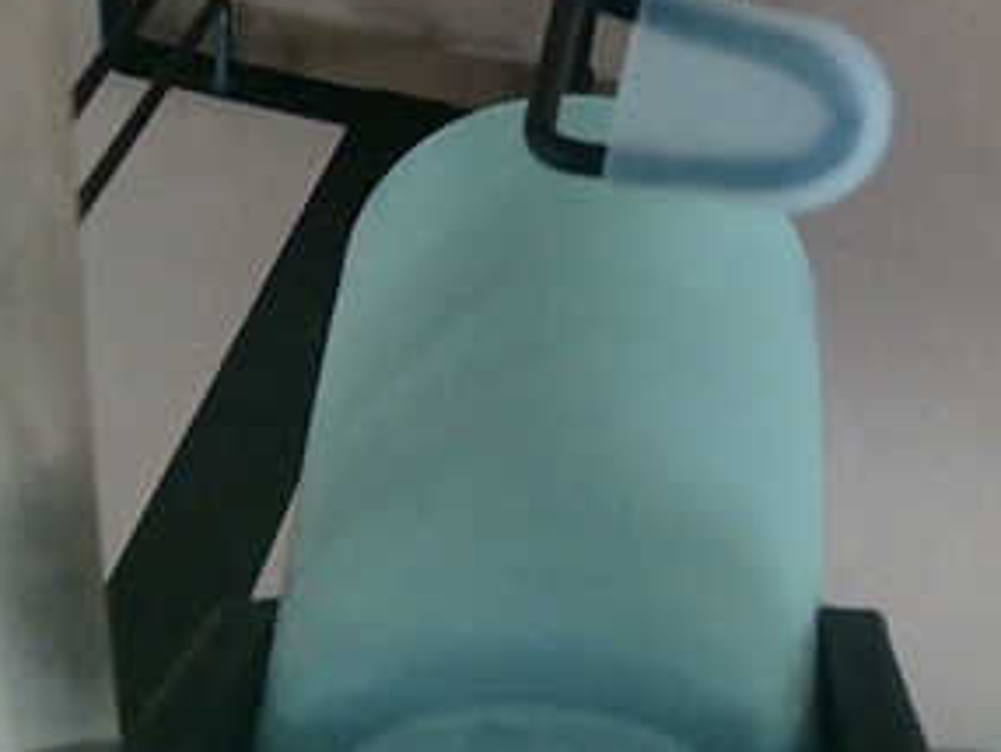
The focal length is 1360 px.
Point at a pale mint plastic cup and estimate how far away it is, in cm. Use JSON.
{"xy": [537, 718], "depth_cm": 11.6}
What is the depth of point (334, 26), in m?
0.30
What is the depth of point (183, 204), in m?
0.33
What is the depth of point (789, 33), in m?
0.12
